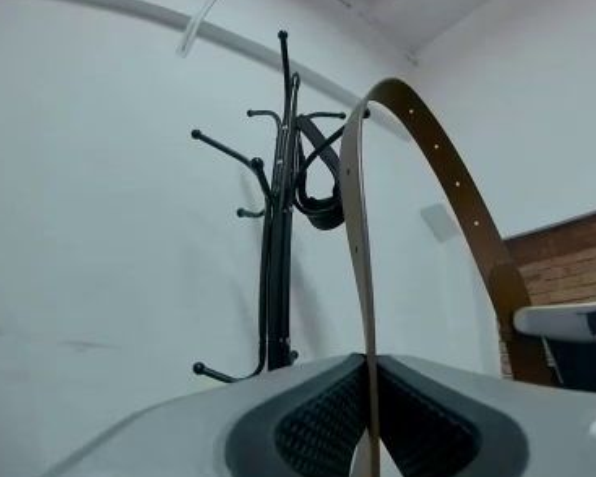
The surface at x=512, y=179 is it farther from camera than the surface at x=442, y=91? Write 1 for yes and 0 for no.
0
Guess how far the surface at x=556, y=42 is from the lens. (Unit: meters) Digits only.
0.666
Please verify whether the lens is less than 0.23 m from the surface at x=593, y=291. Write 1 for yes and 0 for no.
0
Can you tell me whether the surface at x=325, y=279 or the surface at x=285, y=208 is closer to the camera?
surface at x=285, y=208
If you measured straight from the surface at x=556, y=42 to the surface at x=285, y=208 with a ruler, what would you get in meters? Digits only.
1.817
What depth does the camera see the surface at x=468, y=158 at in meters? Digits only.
1.128
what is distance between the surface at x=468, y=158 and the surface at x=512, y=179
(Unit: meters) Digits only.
0.295
